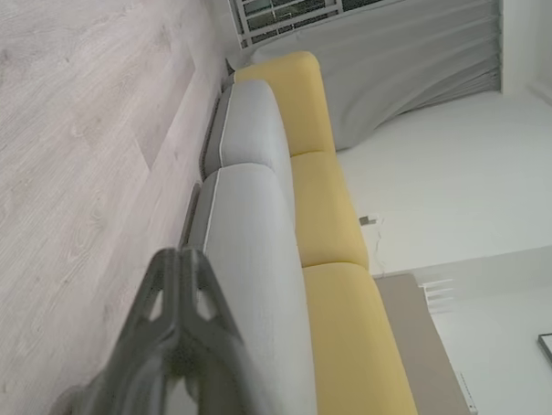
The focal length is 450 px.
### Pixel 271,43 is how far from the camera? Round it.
Pixel 271,43 sits about 354 centimeters away.

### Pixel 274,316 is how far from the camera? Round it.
Pixel 274,316 sits about 117 centimeters away.

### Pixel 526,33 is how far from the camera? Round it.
Pixel 526,33 sits about 367 centimeters away.

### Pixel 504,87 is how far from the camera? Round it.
Pixel 504,87 sits about 387 centimeters away.

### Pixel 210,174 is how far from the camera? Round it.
Pixel 210,174 sits about 199 centimeters away.

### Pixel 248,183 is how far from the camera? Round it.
Pixel 248,183 sits about 173 centimeters away.

